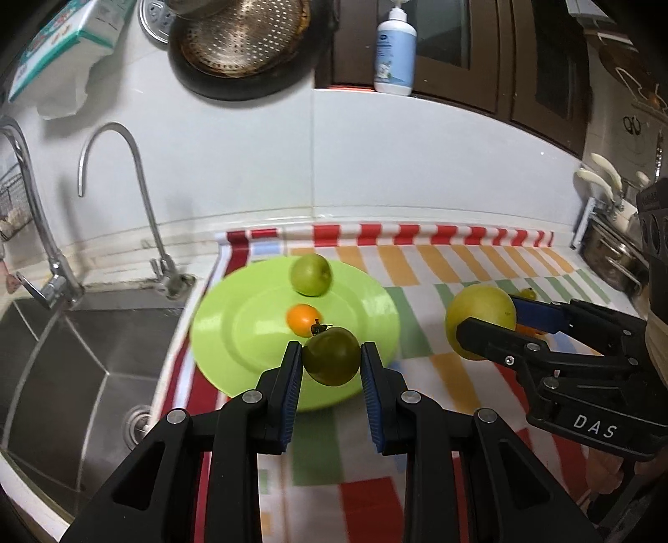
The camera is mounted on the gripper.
If a label said the small fruit near <312, 272> is shorter than the dark green tomato near <330, 357>, would the label be inaccurate? Answer: yes
Sweeping your gaze up the frame from its lower edge, which would you notice first, the dark green tomato near <330, 357> or the small fruit near <312, 272>? Answer: the dark green tomato
